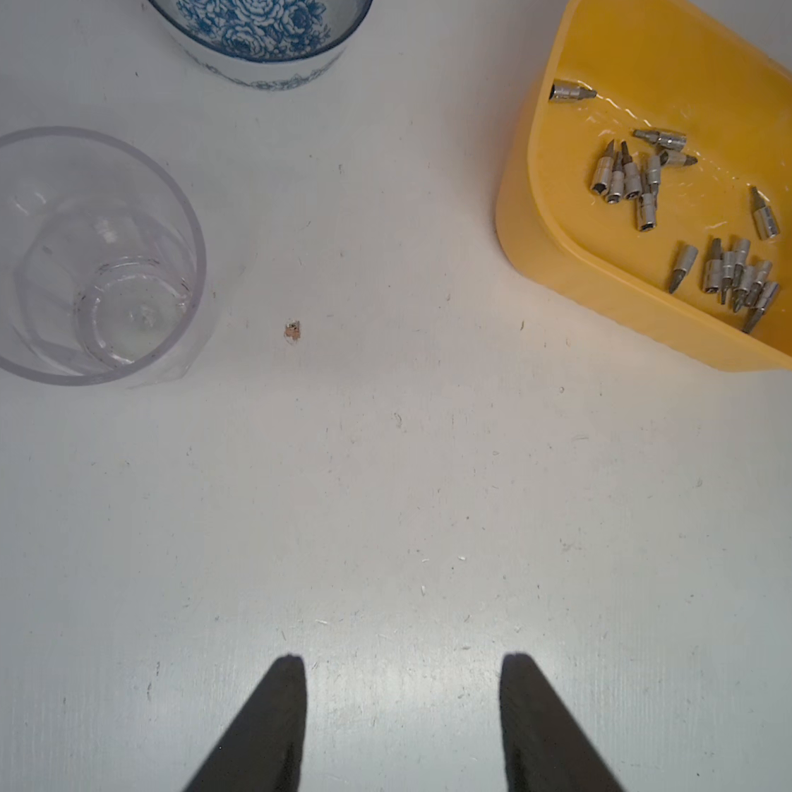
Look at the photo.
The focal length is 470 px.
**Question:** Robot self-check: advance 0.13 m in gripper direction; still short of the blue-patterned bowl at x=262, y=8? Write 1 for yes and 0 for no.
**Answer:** 1

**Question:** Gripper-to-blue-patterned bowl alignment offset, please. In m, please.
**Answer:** 0.055 m to the left / 0.144 m up

